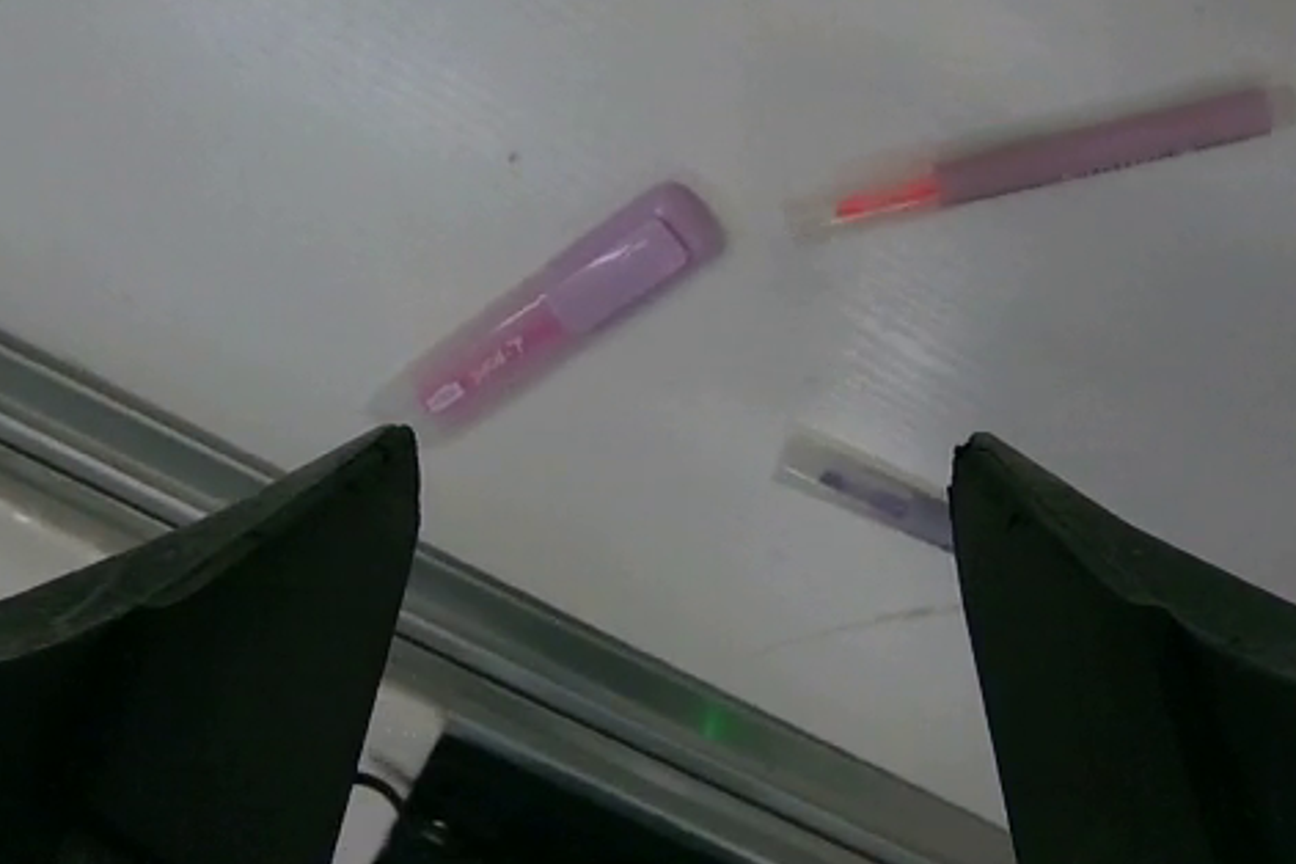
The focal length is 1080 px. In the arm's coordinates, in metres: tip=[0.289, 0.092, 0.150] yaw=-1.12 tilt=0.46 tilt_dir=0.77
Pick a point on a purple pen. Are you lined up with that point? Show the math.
Purple pen: at (865, 482)
Going straight down, the gripper lands at: (789, 163)
Offset right in the picture ≈ 0.024 m
Offset up in the picture ≈ -0.094 m
Picture right, in the arm's axes = (cos(yaw), sin(yaw)) = (cos(-1.12), sin(-1.12)) = (0.436, -0.900)
Picture up, in the arm's axes = (-sin(yaw), cos(yaw)) = (0.900, 0.436)
Move = offset right * picture right + offset up * picture up = 0.024 * (0.436, -0.900) + (-0.094) * (0.900, 0.436) = (-0.074, -0.063) m
Goal = tip + move = (0.289, 0.092) + (-0.074, -0.063) = (0.215, 0.029) m
Length of the move = sqrt((-0.074)^2 + (-0.063)^2) = 0.097 m
Lined up (within 0.02 m)? 0.097 >= 0.02, so no
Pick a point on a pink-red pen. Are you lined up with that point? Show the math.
Pink-red pen: at (1057, 160)
Going straight down, the gripper lands at: (789, 163)
Offset right in the picture ≈ 0.065 m
Offset up in the picture ≈ 0.005 m
Picture right, in the arm's axes = (cos(yaw), sin(yaw)) = (cos(-1.12), sin(-1.12)) = (0.436, -0.900)
Picture up, in the arm's axes = (-sin(yaw), cos(yaw)) = (0.900, 0.436)
Move = offset right * picture right + offset up * picture up = 0.065 * (0.436, -0.900) + 0.005 * (0.900, 0.436) = (0.033, -0.056) m
Goal = tip + move = (0.289, 0.092) + (0.033, -0.056) = (0.322, 0.036) m
Length of the move = sqrt(0.033^2 + (-0.056)^2) = 0.065 m
Lined up (within 0.02 m)? 0.065 >= 0.02, so no
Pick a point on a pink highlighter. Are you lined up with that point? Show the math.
Pink highlighter: at (557, 312)
Going straight down, the gripper lands at: (789, 163)
Offset right in the picture ≈ -0.060 m
Offset up in the picture ≈ -0.041 m
Picture right, in the arm's axes = (cos(yaw), sin(yaw)) = (cos(-1.12), sin(-1.12)) = (0.436, -0.900)
Picture up, in the arm's axes = (-sin(yaw), cos(yaw)) = (0.900, 0.436)
Move = offset right * picture right + offset up * picture up = -0.060 * (0.436, -0.900) + (-0.041) * (0.900, 0.436) = (-0.063, 0.036) m
Goal = tip + move = (0.289, 0.092) + (-0.063, 0.036) = (0.226, 0.128) m
Length of the move = sqrt((-0.063)^2 + 0.036^2) = 0.073 m
Lined up (within 0.02 m)? 0.073 >= 0.02, so no
